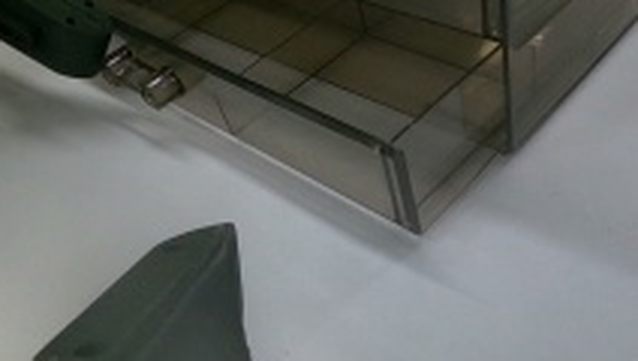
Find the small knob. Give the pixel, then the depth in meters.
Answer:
[154, 82], 0.222 meters

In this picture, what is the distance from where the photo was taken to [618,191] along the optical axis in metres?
0.161

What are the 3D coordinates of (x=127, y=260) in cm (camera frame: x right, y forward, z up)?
(-5.1, 18.9, -2.2)

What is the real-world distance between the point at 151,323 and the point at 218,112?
154mm

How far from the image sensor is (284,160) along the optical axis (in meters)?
0.202

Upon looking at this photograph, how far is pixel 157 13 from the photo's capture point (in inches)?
11.17

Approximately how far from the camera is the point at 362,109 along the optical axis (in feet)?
0.684

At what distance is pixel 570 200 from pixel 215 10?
170 mm

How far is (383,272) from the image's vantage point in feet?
0.535

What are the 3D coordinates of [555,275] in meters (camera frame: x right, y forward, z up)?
(0.056, 0.149, -0.023)

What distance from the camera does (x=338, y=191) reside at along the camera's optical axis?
0.616 feet

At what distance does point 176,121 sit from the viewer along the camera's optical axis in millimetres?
232

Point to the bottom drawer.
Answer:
[287,85]

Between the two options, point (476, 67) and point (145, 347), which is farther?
point (476, 67)

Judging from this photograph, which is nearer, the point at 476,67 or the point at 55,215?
the point at 476,67

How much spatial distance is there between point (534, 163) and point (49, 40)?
158mm

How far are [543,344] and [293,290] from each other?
0.063 m

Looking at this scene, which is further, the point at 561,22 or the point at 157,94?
the point at 157,94

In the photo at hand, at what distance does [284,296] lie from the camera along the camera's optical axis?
166mm
